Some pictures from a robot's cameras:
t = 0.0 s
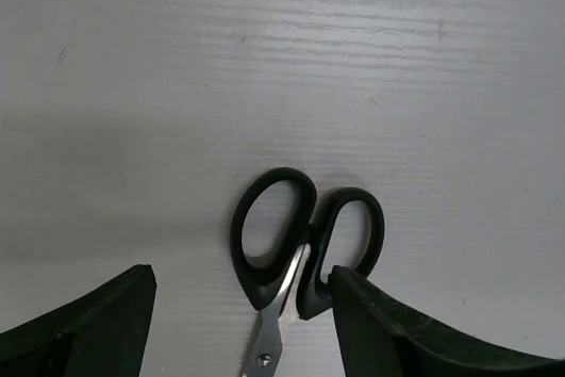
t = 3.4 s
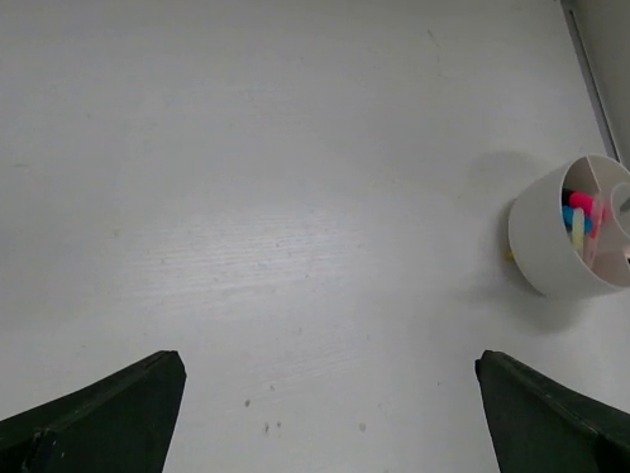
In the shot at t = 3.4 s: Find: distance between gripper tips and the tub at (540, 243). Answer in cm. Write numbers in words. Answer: Forty-two centimetres
